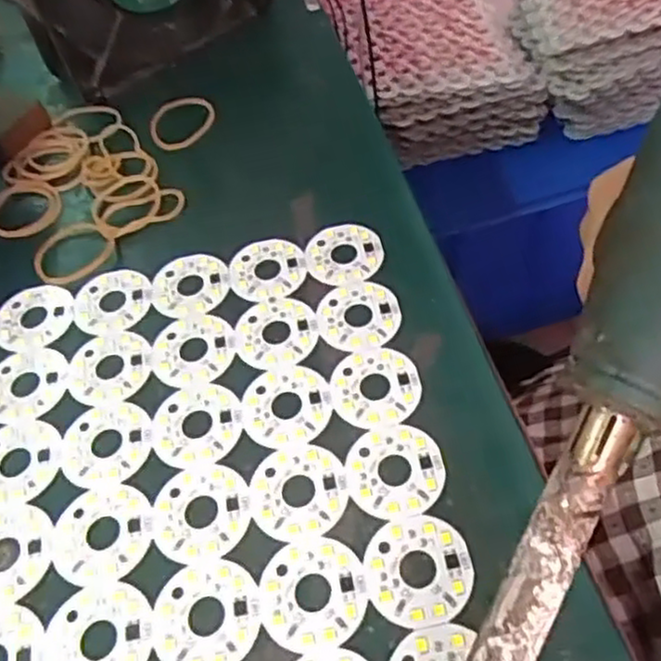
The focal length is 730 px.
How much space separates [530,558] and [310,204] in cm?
18.3

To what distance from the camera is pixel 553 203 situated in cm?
93.9

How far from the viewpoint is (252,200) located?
0.31 meters

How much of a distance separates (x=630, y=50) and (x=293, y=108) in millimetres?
712

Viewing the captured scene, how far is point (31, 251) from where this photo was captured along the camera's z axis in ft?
1.02

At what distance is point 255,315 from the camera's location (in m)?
0.28

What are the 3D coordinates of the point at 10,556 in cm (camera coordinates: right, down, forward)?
(-9.8, 6.9, 23.6)

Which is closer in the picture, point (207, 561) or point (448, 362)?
point (207, 561)

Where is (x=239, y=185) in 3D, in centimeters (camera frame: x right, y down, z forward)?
(-4.0, -6.4, 32.0)

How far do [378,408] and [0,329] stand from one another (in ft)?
0.50

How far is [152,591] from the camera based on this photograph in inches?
8.85

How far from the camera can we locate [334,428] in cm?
24.7

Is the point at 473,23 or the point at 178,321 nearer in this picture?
the point at 178,321

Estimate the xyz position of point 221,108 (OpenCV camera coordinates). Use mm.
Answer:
(-54, -109, 354)

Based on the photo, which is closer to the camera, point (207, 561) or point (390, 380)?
point (207, 561)

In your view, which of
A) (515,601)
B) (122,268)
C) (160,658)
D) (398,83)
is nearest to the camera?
(515,601)

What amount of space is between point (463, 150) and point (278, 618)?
0.86 meters

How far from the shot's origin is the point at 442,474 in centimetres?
23.4

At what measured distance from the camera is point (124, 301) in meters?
0.29

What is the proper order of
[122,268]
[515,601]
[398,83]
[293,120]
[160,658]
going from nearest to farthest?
1. [515,601]
2. [160,658]
3. [122,268]
4. [293,120]
5. [398,83]

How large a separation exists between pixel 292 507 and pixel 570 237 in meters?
0.84

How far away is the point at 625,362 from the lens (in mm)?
162

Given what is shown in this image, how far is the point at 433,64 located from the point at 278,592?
33.07 inches
